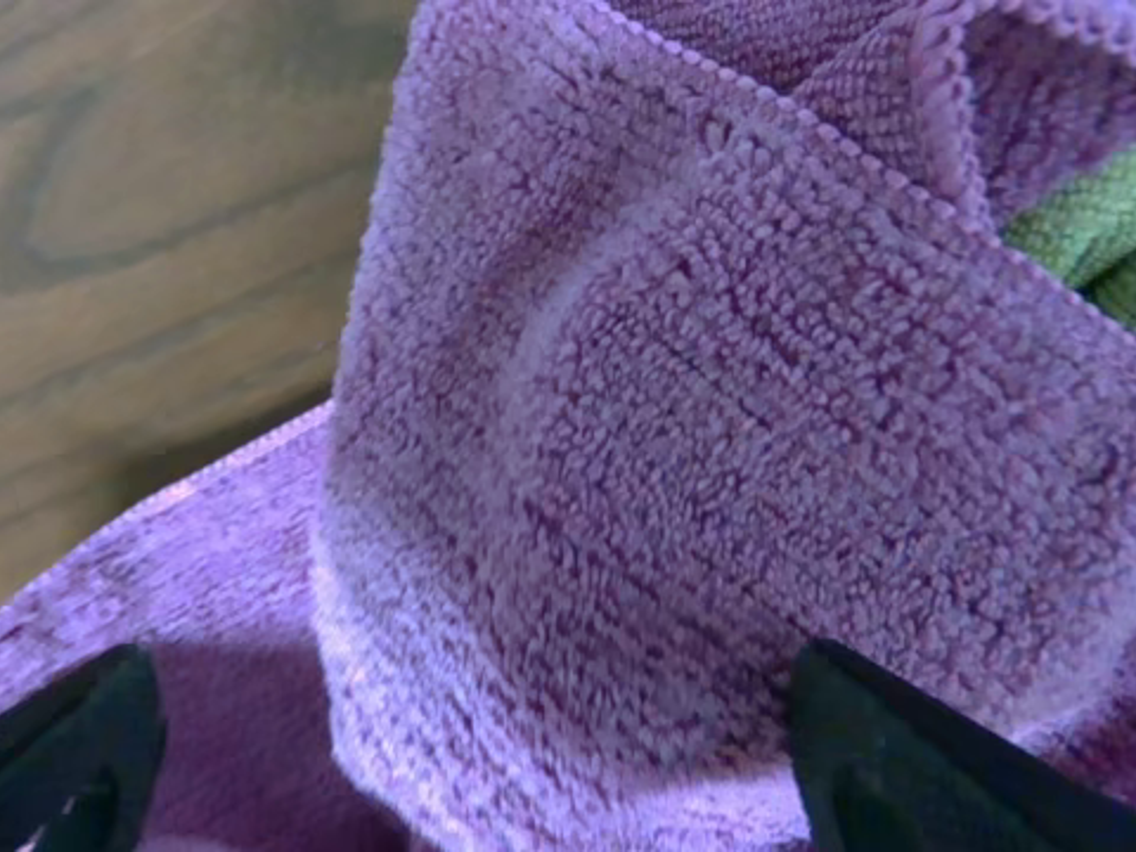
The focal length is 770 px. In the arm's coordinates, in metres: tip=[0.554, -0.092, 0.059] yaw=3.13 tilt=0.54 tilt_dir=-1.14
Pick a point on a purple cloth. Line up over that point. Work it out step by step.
Purple cloth: at (744, 422)
Spot straight below the gripper: (481, 678)
Error right in the image ≈ 0.035 m
Error up in the image ≈ 0.035 m
Image right, in the arm's axes = (cos(yaw), sin(yaw)) = (cos(3.13), sin(3.13)) = (-1.000, 0.012)
Image up, in the arm's axes = (-sin(yaw), cos(yaw)) = (-0.012, -1.000)
Move = error right × image right + error up × image up = 0.035 × (-1.000, 0.012) + 0.035 × (-0.012, -1.000) = (-0.035, -0.035) m
New position = tip + move = (0.554, -0.092) + (-0.035, -0.035) = (0.519, -0.127) m
Length of the move = √((-0.035)² + (-0.035)²) = 0.049 m
Already lined up (within 0.02 m)? 0.049 ≥ 0.02, so no
